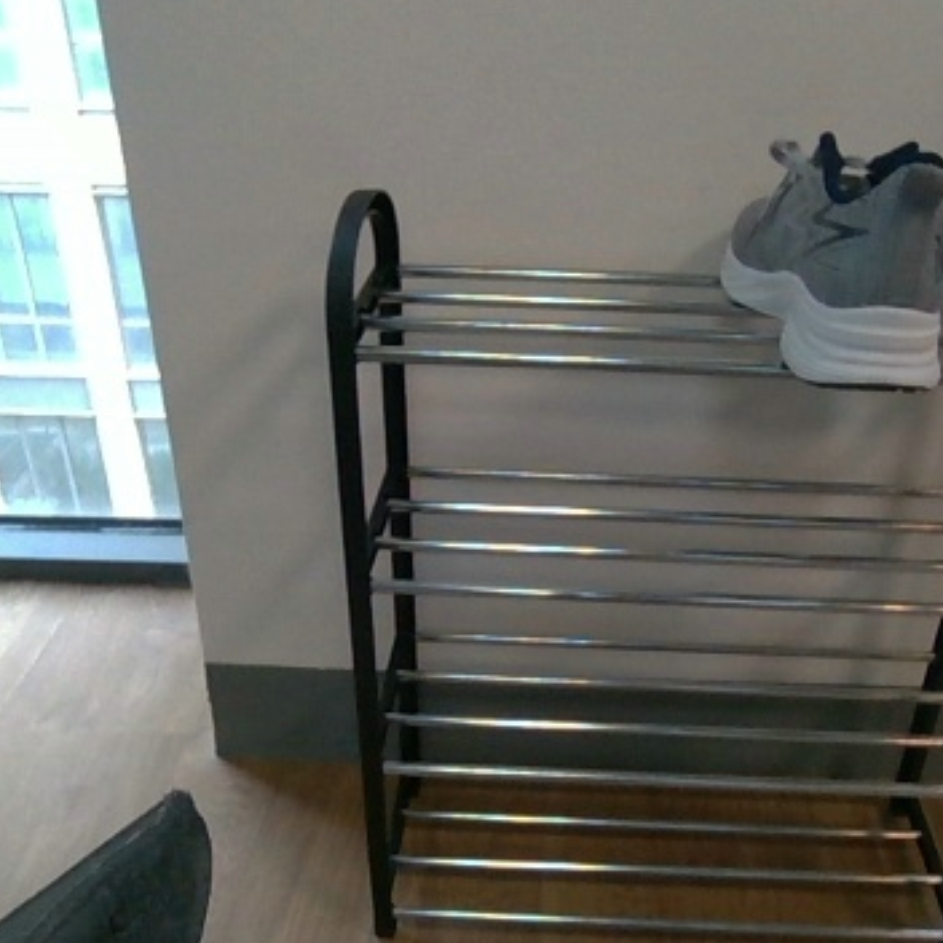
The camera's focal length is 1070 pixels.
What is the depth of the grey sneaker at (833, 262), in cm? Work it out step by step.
Actual size ~ 12.6 cm
Opposite edges: (827, 381), (839, 154)
Size in the image = sqrt((839 - 827)**2 + (381 - 154)**2) = 227 px
Distance = focal length * actual size / size in the image = 1070 * 12.6 / 227 = 59.4 cm
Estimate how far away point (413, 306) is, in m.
0.720
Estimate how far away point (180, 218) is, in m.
0.745
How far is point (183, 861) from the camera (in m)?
0.094
